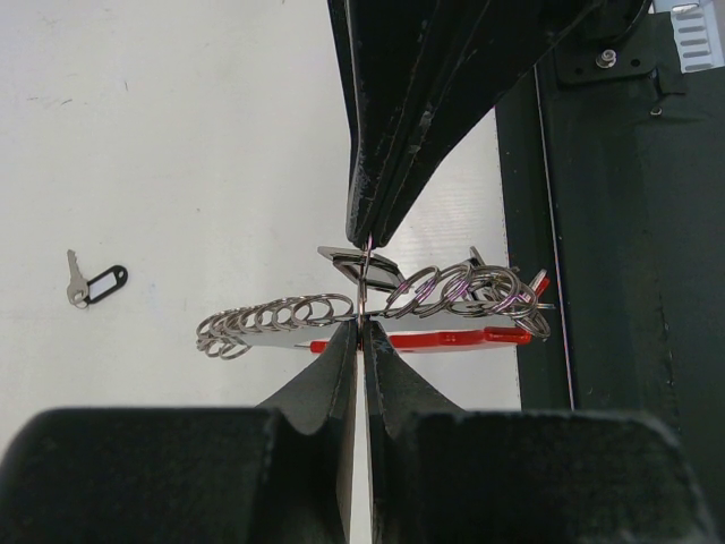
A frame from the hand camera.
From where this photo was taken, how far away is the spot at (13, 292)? around 16.3 inches
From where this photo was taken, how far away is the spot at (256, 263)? around 14.7 inches
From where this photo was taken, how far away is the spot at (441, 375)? around 12.9 inches
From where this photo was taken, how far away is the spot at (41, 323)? around 15.8 inches
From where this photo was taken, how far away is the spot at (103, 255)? around 15.8 inches
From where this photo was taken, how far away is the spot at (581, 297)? around 12.5 inches
